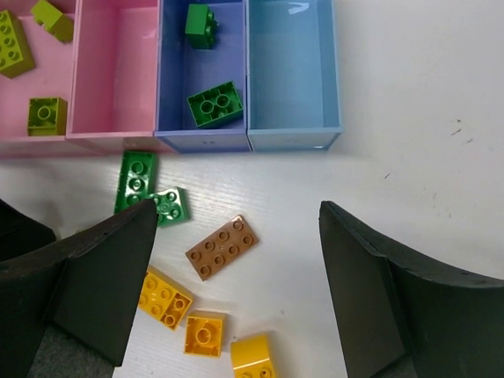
So that the arms' paths don't cross, which object should the left-hand arm in the image handle, the dark green lego @ <201, 25> or the lime green brick @ <6, 39>?
Answer: the lime green brick
Relative to the lime green brick @ <6, 39>, which way, left or right in the camera view, is the gripper's sideways misalignment?
Answer: right
